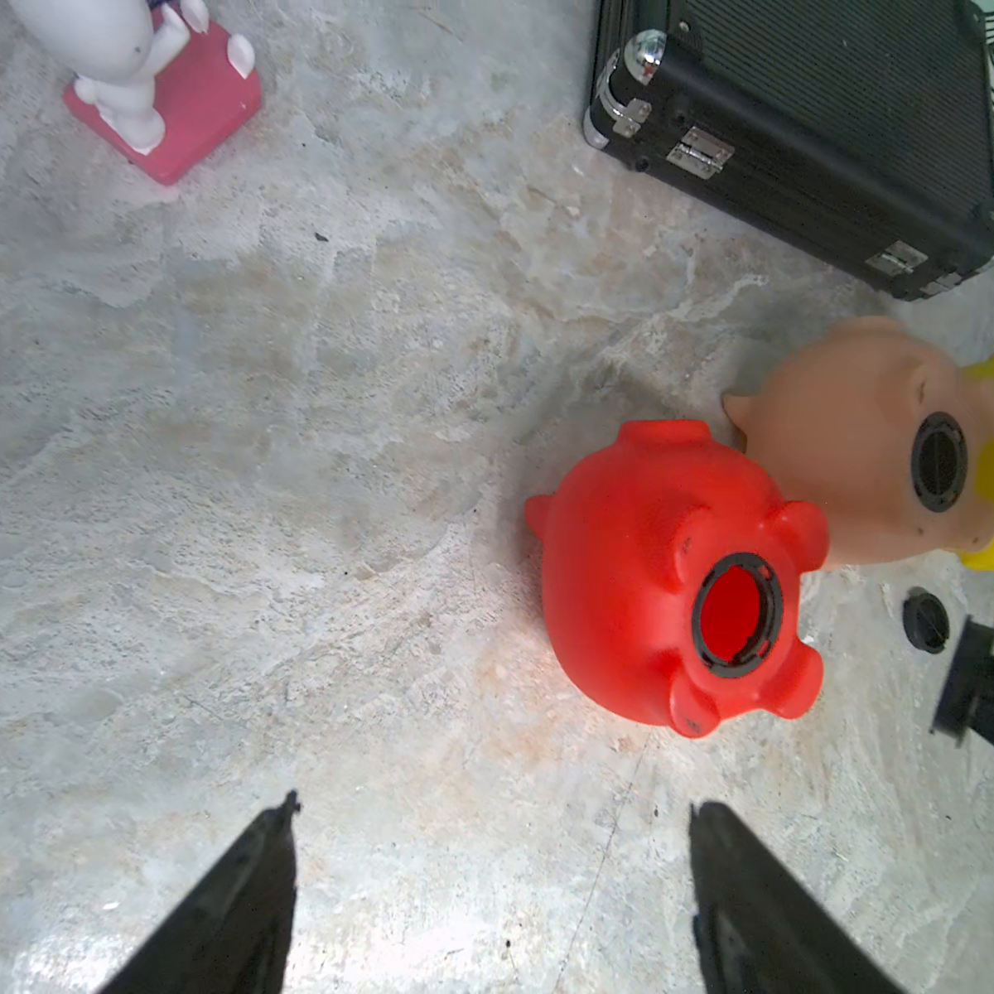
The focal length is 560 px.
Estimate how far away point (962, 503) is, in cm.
26.9
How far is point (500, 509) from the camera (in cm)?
28.2
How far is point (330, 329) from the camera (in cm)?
26.9
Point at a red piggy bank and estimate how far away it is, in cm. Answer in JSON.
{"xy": [645, 551], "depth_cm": 20.1}
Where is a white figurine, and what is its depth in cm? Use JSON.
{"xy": [122, 60], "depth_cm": 19.3}
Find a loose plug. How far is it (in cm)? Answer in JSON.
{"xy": [926, 620], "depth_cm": 37.9}
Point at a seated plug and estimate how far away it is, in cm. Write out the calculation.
Position in the image: (938, 460)
Edges: (939, 412), (939, 512)
Size in pixels = 512 - 412 = 100 px
Actual size ≈ 4.4 cm
Depth = focal length · actual size / size in pixels = 560 · 4.4 / 100 = 24.6 cm
